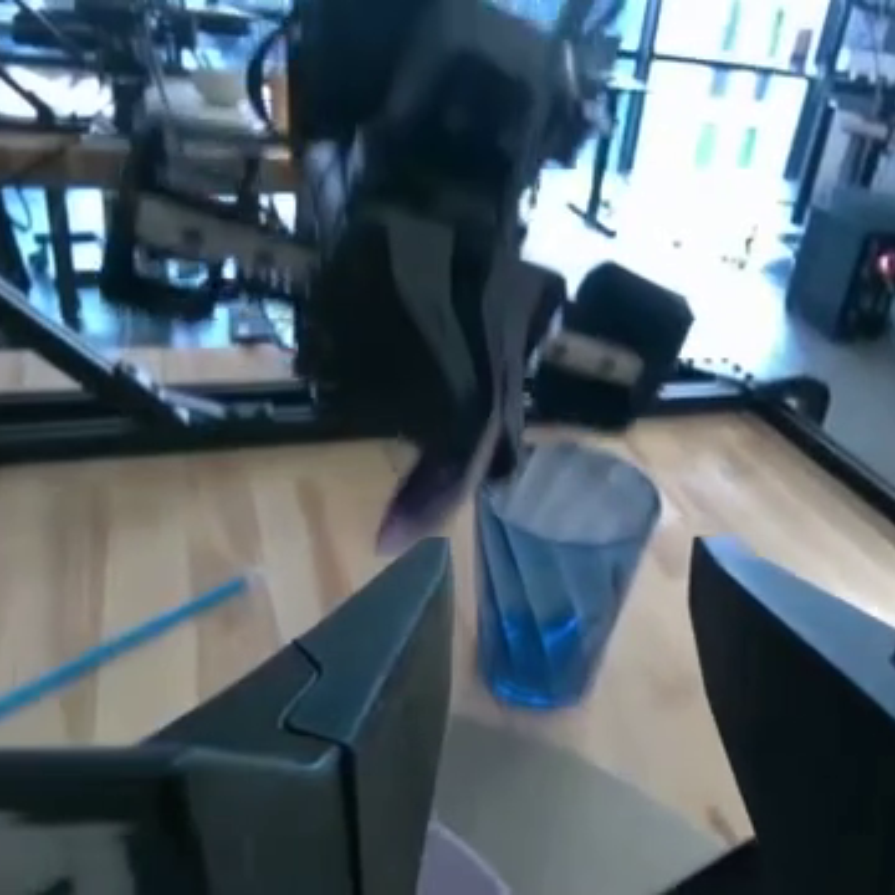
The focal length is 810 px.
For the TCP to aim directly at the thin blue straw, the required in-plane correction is 237 millimetres to the left and 188 millimetres down.
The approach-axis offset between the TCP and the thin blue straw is 218 millimetres.
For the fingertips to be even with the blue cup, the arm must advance 221 millimetres.
